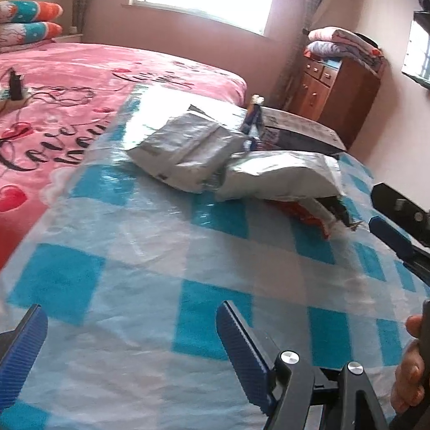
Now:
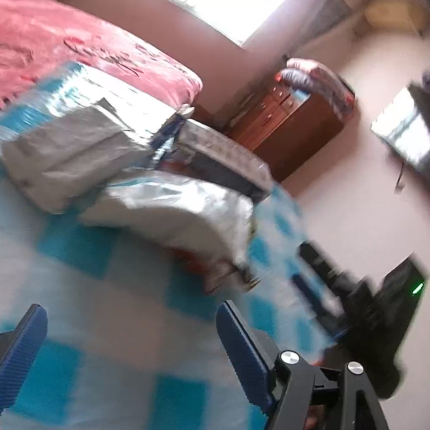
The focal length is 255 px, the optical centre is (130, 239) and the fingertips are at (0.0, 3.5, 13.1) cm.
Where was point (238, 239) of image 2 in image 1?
[337, 181]
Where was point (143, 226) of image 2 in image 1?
[266, 189]
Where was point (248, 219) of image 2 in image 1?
[338, 169]
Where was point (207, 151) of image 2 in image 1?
[287, 128]
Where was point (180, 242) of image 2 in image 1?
[297, 197]
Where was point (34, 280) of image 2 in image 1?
[197, 246]
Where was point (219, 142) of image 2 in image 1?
[293, 120]
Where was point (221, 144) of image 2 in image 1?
[295, 120]
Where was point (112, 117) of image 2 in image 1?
[206, 117]
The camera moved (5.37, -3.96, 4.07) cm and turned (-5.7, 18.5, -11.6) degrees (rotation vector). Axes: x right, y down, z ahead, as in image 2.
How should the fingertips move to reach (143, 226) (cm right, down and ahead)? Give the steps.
Same point in image 1: (266, 189)
Lens distortion: too large to triangulate
Depth ≈ 19.6 cm
Right of the camera = (x − centre x) × depth / focal length = (143 − 130) × 19.6 / 255 = 1.0 cm
Down from the camera = (y − centre y) × depth / focal length = (226 − 239) × 19.6 / 255 = -1.0 cm
Offset = (right, down, depth) − fingertips = (1.0, -1.0, 19.6) − (0.0, 3.5, 13.1) = (1.0, -4.5, 6.5) cm
Between the fingers? no
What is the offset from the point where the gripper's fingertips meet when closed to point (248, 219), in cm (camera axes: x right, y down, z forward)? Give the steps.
Same point in image 1: (338, 169)
Lens distortion: too large to triangulate
Depth ≈ 19.8 cm
Right of the camera ≈ 9.9 cm
Down from the camera ≈ -1.6 cm
Offset = (right, down, depth) − fingertips = (9.9, -1.6, 19.8) − (0.0, 3.5, 13.1) = (9.9, -5.1, 6.7) cm
Between the fingers? no
